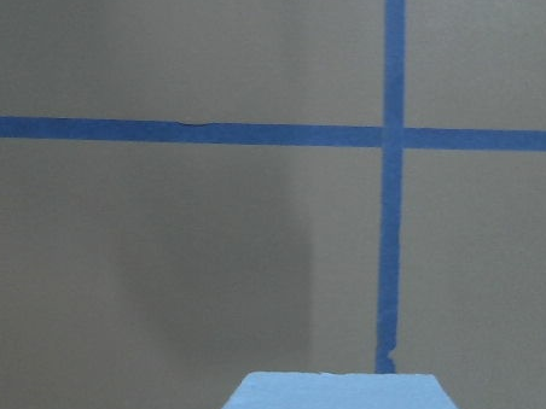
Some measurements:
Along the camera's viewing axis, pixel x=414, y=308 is 26 centimetres out.
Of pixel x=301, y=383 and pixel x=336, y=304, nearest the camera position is pixel x=301, y=383.
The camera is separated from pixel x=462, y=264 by 26 centimetres.
